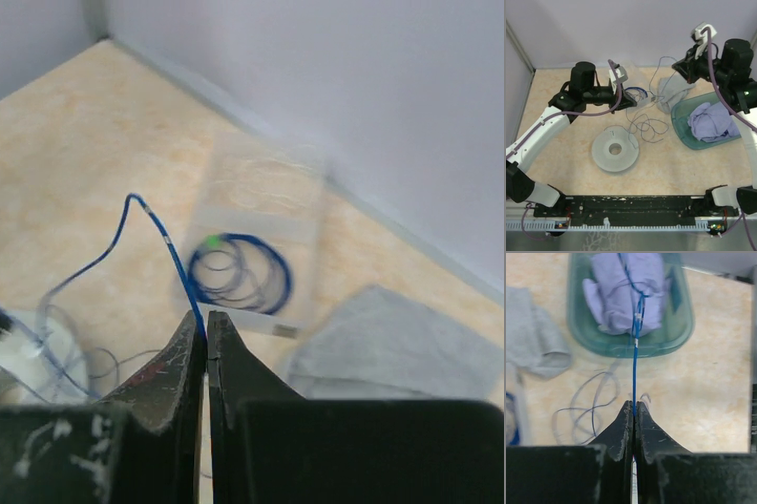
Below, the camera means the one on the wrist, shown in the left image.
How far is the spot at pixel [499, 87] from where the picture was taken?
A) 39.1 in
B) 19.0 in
B) 19.0 in
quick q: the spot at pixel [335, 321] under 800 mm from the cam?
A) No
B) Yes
B) Yes
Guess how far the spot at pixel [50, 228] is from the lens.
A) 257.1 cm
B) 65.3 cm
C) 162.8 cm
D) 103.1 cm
B) 65.3 cm
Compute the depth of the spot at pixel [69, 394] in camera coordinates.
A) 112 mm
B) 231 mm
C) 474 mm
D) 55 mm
C) 474 mm
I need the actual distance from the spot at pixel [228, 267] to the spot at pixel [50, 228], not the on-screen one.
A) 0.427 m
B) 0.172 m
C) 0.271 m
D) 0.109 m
C) 0.271 m
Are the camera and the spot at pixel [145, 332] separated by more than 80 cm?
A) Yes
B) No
B) No
